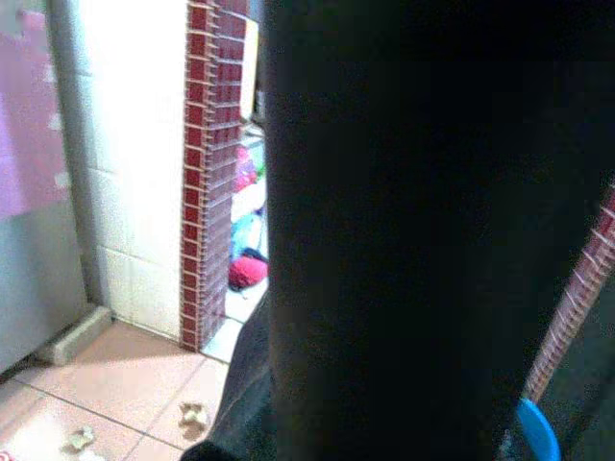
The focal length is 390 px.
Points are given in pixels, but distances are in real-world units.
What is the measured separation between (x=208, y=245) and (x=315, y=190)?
98.5 centimetres

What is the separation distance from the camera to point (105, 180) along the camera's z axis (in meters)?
1.02

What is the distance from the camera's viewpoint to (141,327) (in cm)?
119.3

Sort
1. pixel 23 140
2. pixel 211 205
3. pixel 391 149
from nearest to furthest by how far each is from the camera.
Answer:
1. pixel 391 149
2. pixel 23 140
3. pixel 211 205

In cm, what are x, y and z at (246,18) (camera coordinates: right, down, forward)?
(-13.6, -47.8, 88.9)

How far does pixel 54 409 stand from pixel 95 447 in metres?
0.15

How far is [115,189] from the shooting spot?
101.9 centimetres

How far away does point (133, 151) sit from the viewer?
95.3 centimetres

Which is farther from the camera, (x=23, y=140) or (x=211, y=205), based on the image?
(x=211, y=205)

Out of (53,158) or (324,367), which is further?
(53,158)

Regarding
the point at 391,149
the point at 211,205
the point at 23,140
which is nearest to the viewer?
the point at 391,149

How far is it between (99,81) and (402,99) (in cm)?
104.0

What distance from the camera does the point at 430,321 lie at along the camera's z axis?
6.2 centimetres

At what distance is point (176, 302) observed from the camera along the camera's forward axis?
1.10 meters

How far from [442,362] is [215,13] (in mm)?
854

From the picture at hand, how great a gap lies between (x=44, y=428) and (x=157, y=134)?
0.71 metres

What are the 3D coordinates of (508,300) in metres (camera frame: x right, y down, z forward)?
(0.032, 0.011, 0.061)

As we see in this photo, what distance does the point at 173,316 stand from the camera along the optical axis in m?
1.13

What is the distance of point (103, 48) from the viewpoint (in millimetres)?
876

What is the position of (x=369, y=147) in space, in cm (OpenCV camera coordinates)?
(0.9, -1.2, 5.8)

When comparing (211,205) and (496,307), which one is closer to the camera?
(496,307)

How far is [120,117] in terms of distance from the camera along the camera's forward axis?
0.93 metres
